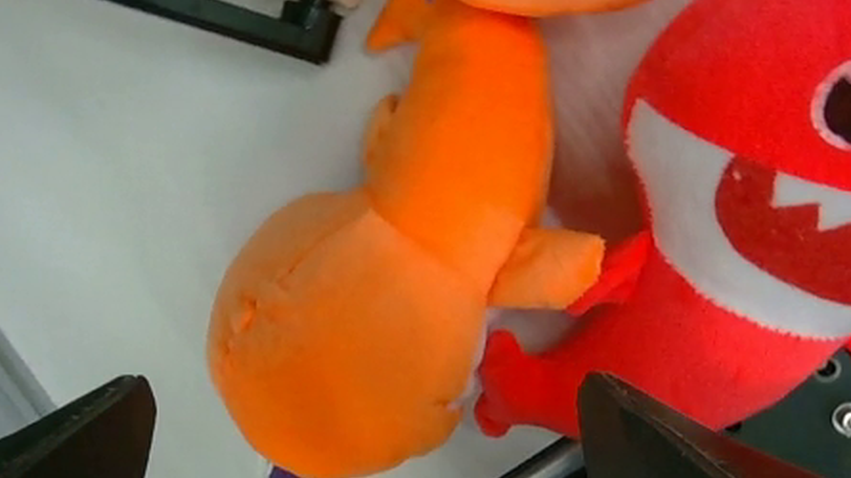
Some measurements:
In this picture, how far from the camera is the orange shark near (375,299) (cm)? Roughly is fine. 25 cm
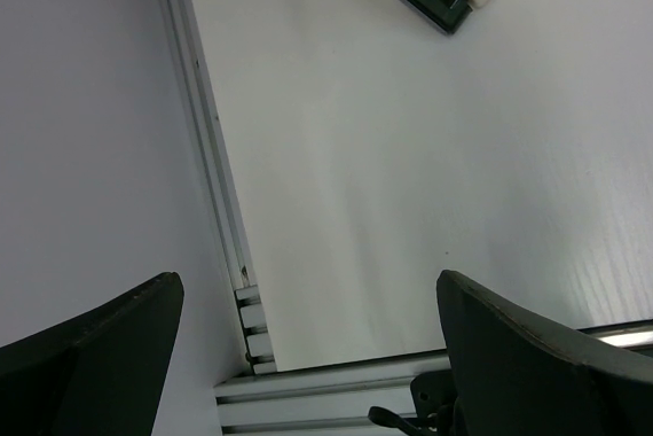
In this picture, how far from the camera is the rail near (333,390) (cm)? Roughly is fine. 40 cm
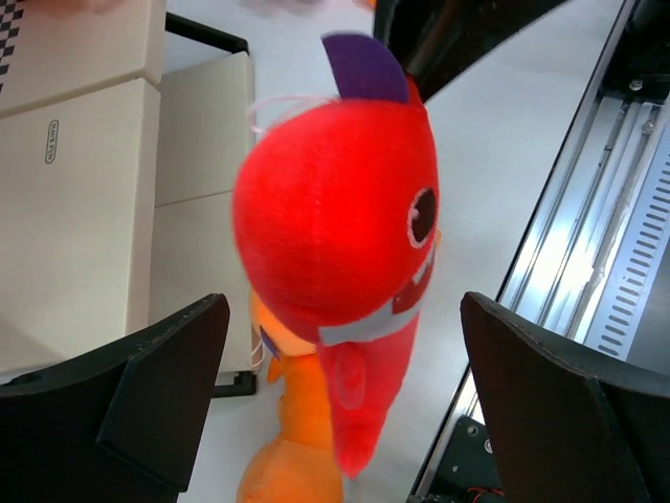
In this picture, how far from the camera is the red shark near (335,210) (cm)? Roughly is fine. 14 cm
